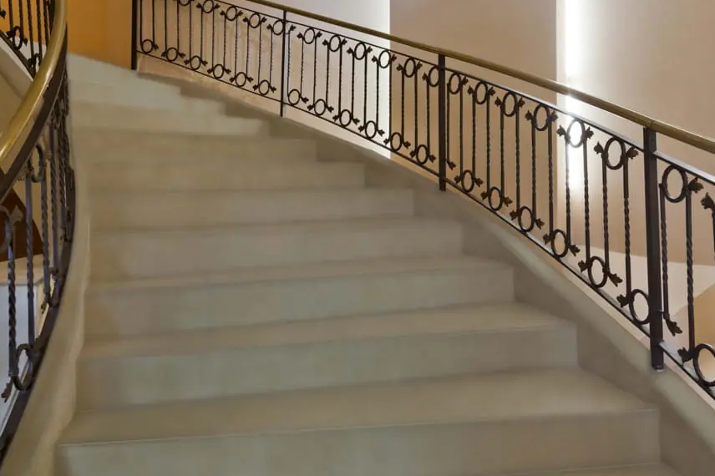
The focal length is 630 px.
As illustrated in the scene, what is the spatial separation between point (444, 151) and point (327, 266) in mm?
1107

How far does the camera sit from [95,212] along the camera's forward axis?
3.13 m

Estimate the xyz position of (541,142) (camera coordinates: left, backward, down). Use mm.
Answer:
(-1518, -5049, -788)

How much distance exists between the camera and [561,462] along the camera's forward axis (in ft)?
6.63

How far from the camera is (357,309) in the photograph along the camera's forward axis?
2729 mm

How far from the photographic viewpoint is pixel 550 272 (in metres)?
2.75

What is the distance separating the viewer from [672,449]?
6.48 feet

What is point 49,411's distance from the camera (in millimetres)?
1903

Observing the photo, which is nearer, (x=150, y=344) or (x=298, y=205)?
(x=150, y=344)

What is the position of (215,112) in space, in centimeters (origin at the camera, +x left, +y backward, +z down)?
(105, -472, -94)

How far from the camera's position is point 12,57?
12.5 feet

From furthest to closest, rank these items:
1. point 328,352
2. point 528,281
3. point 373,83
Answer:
point 373,83, point 528,281, point 328,352

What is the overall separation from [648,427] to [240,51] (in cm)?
570

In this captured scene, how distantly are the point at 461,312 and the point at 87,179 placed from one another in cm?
211

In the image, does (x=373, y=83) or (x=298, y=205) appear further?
(x=373, y=83)

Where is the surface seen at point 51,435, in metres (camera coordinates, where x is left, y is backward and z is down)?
(0.88, -1.89, 0.57)

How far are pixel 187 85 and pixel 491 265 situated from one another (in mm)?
3125

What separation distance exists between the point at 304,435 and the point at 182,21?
5931mm

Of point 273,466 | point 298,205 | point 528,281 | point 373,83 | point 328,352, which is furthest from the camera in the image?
point 373,83

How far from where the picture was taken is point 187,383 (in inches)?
89.7

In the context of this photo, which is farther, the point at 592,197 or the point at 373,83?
the point at 373,83

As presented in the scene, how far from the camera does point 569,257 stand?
4.66 m

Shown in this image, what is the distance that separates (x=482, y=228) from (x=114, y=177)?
200cm
